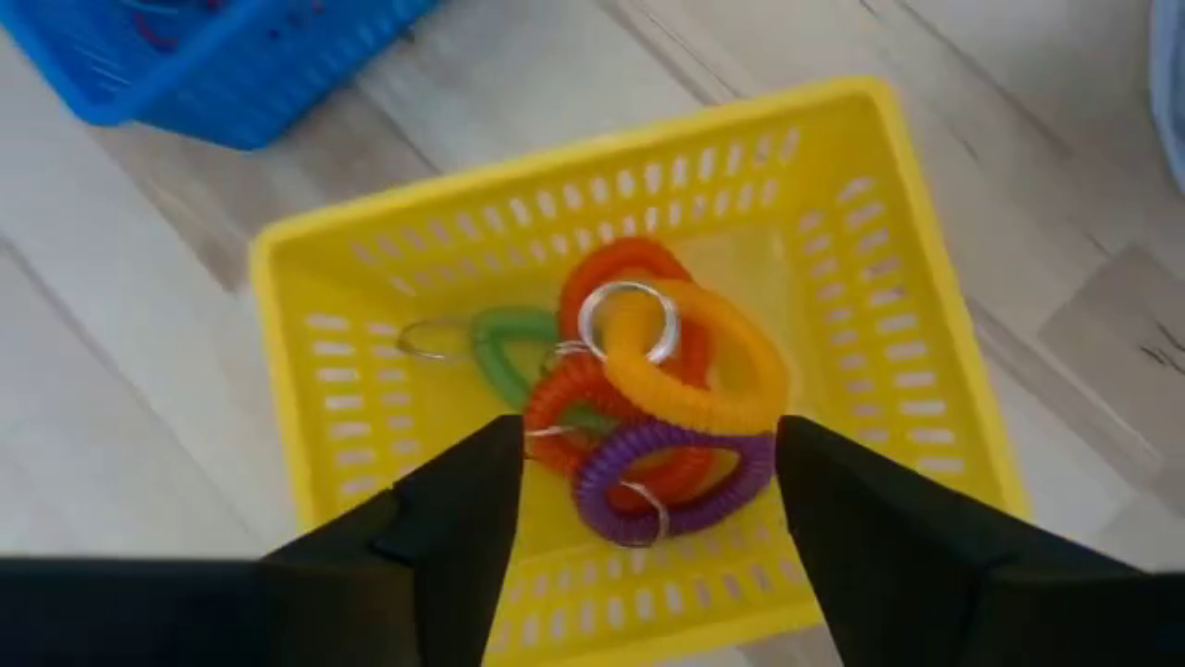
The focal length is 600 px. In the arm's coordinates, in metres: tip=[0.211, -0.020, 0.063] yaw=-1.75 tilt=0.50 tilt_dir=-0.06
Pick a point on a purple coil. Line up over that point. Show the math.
Purple coil: at (636, 441)
Going straight down, the gripper lands at: (646, 431)
Offset right in the picture ≈ -0.003 m
Offset up in the picture ≈ -0.003 m
Picture right, in the arm's axes = (cos(yaw), sin(yaw)) = (cos(-1.75), sin(-1.75)) = (-0.178, -0.984)
Picture up, in the arm's axes = (-sin(yaw), cos(yaw)) = (0.984, -0.178)
Move = offset right × picture right + offset up × picture up = -0.003 × (-0.178, -0.984) + (-0.003) × (0.984, -0.178) = (-0.002, 0.003) m
Goal = tip + move = (0.211, -0.020) + (-0.002, 0.003) = (0.209, -0.017) m
Length of the move = √((-0.002)² + 0.003²) = 0.004 m
Lined up before moving (within 0.02 m)? 0.004 < 0.02, so yes
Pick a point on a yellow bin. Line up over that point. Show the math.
Yellow bin: at (771, 184)
Going straight down, the gripper lands at: (646, 431)
Offset right in the picture ≈ 0.036 m
Offset up in the picture ≈ 0.067 m
Picture right, in the arm's axes = (cos(yaw), sin(yaw)) = (cos(-1.75), sin(-1.75)) = (-0.178, -0.984)
Picture up, in the arm's axes = (-sin(yaw), cos(yaw)) = (0.984, -0.178)
Move = offset right × picture right + offset up × picture up = 0.036 × (-0.178, -0.984) + 0.067 × (0.984, -0.178) = (0.060, -0.047) m
Goal = tip + move = (0.211, -0.020) + (0.060, -0.047) = (0.271, -0.067) m
Length of the move = √(0.060² + (-0.047)²) = 0.076 m
Lined up before moving (within 0.02 m)? 0.076 ≥ 0.02, so no
